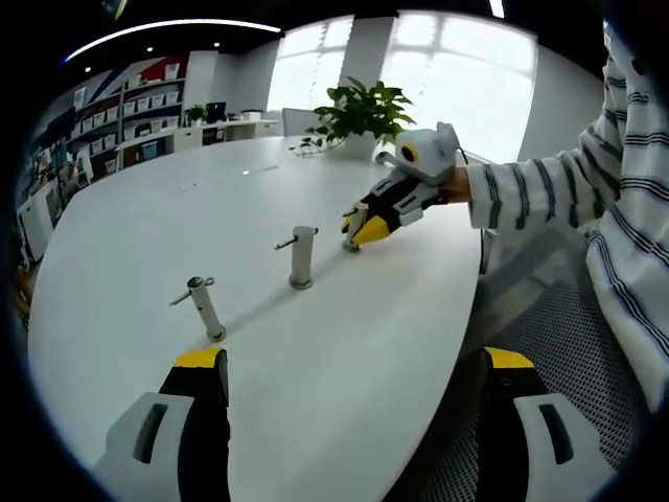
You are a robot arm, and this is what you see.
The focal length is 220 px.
- Please determine whether pixel <319, 165> is closer to the camera than pixel <331, 360>.
A: Yes
B: No
- B
- How much is the distance from pixel <419, 191> to pixel <260, 293>?
A: 16.3 centimetres
B: 11.5 centimetres
C: 8.1 centimetres
D: 23.1 centimetres
- D
- Work out whether pixel <419, 191> or pixel <324, 293> is the more distant one.
A: pixel <324, 293>
B: pixel <419, 191>
- B
- I need the actual distance from pixel <272, 95> to pixel <331, 360>, not the on-screen one.
A: 1321.2 centimetres
B: 460.5 centimetres
C: 2237.9 centimetres
D: 780.0 centimetres
- B
- how far apart pixel <319, 165> and pixel <537, 215>
A: 34.3 centimetres
B: 19.2 centimetres
C: 61.3 centimetres
D: 10.7 centimetres
- C
- Who is nearer to the camera, pixel <272, 95> or pixel <260, 293>?
A: pixel <272, 95>
B: pixel <260, 293>
- B
- camera to pixel <537, 215> distance pls
A: 16.1 centimetres
B: 23.7 centimetres
- B
